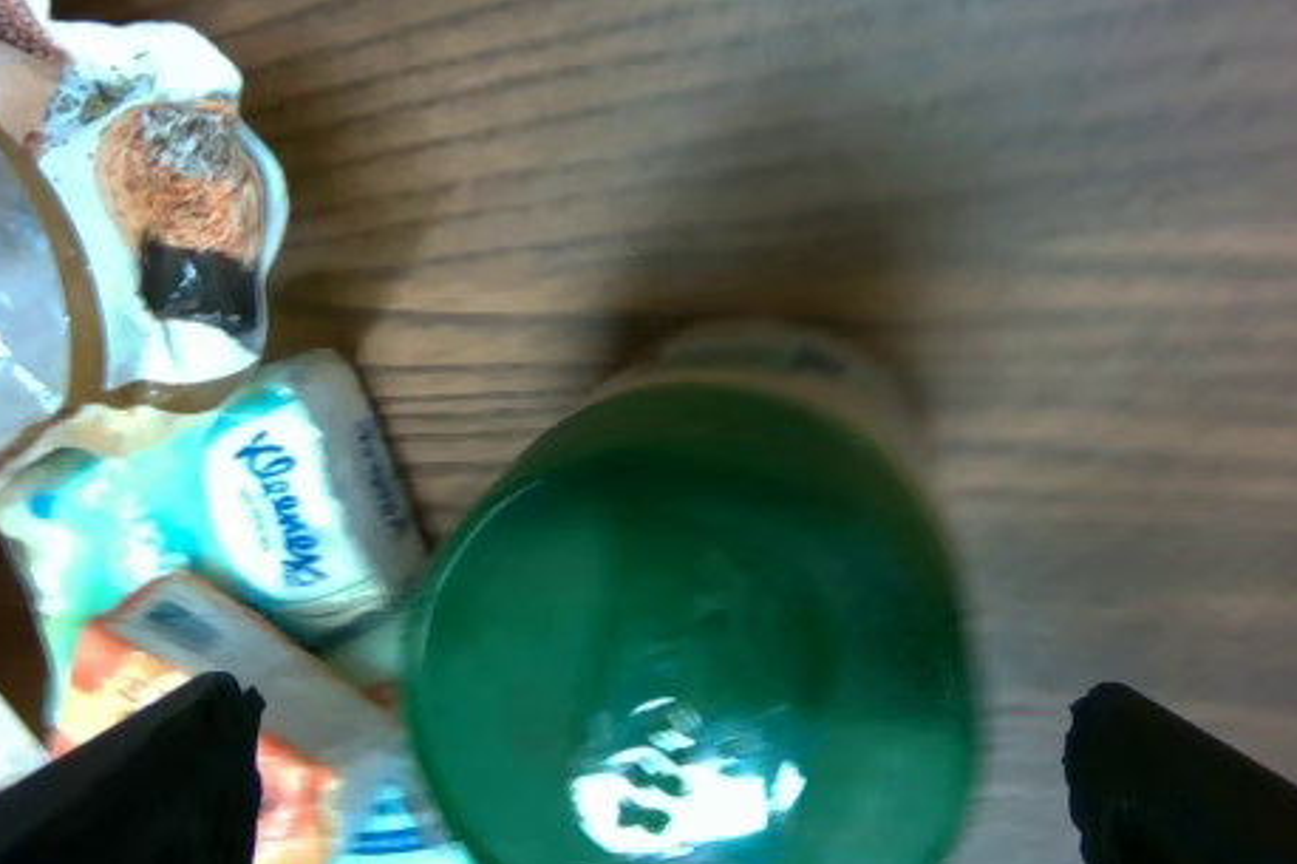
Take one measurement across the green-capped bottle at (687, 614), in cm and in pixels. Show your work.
Actual size ~ 6.0 cm
Edges: (409, 614), (961, 614)
Size in the image = 961 - 409 = 552 px
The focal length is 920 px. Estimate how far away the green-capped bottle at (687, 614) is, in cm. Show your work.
Distance from the camera = focal length * actual size / size in the image = 920 * 6.0 / 552 = 10.0 cm
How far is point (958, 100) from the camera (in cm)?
15.9
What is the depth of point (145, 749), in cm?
7.6
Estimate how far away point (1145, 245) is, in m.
0.16
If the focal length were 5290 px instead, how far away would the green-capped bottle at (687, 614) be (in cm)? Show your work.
Distance from the camera = focal length * actual size / size in the image = 5290 * 6.0 / 552 = 57.5 cm
